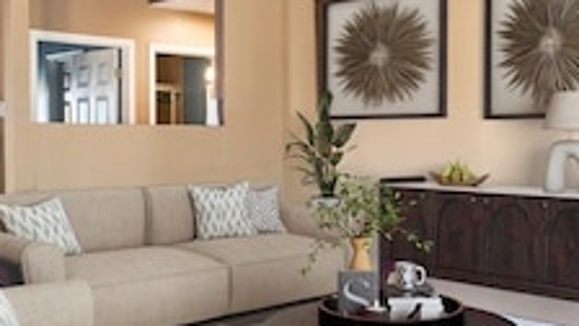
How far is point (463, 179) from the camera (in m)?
5.137
